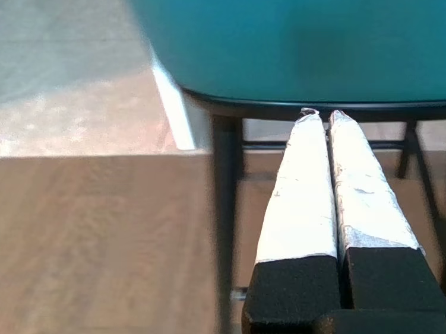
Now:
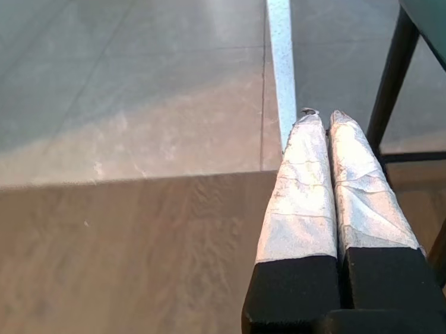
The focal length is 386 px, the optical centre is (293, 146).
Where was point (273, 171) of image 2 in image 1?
[171, 155]
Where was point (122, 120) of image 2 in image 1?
[41, 101]
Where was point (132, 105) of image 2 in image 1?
[53, 88]
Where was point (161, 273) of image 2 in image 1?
[36, 244]
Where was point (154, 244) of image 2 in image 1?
[37, 218]
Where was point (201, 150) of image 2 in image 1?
[106, 133]
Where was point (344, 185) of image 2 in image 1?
on the gripper
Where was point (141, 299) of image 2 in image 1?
[10, 267]
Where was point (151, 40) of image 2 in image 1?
[90, 27]
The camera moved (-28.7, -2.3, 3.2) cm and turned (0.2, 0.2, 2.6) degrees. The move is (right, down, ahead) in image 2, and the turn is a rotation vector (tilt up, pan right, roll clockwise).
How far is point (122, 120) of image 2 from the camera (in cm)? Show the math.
Same point in image 1: (41, 101)
Lens distortion: too large to triangulate
Depth ≈ 117.2 cm
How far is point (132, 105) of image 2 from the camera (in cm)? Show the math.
Same point in image 1: (53, 88)
Lens distortion: small
With the camera's turn undone = (53, 88) rotated by (-0.2, -0.2, -2.6) degrees = (49, 100)
Disparity in x = 49 - 132 = -83 px
Pixels from centre = 49 - 293 = -244 px
Depth = (focal length · move right - pixels from centre · move ahead) / disparity = (386 · (-28.7) - (-244) · 3.2) / (-83) = (-11078.2 - (-780.8)) / (-83) = -10297.4 / (-83) = 124.1 cm
